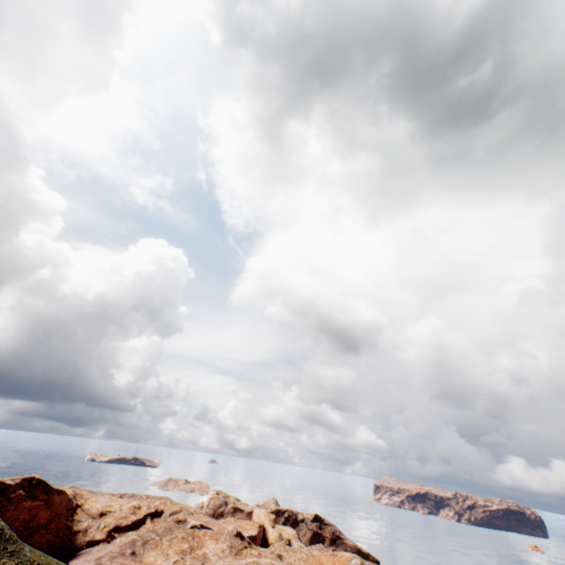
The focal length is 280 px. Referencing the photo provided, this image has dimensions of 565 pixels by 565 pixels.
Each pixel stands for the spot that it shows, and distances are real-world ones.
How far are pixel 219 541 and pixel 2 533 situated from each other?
33.4 metres

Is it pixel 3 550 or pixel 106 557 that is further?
pixel 106 557

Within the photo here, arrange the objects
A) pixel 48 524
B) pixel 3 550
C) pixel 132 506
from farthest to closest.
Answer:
pixel 132 506 → pixel 48 524 → pixel 3 550

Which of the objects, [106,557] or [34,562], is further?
[106,557]

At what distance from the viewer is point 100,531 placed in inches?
1967

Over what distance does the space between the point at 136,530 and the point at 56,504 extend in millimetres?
18572

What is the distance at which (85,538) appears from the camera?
46.7 meters

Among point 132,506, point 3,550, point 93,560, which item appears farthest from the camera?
point 132,506

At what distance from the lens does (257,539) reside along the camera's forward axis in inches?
2537

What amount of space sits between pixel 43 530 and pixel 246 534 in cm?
3951

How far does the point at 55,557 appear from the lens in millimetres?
38000

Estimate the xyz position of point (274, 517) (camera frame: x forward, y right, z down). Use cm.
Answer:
(7831, -208, 6522)

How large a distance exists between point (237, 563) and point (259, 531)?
37532 millimetres

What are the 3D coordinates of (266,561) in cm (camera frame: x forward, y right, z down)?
(4312, -249, 4252)

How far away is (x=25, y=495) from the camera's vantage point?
133 feet

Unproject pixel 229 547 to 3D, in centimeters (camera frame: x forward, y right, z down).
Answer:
(4794, -891, 4502)

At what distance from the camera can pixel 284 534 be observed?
71.9 m

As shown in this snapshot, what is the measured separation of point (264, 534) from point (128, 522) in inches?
1369

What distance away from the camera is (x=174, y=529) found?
4938 cm

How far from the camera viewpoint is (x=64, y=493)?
45.8 meters

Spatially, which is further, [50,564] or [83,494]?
[83,494]

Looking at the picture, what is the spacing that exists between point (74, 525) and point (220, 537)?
24441 millimetres

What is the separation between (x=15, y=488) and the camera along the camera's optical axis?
3938cm
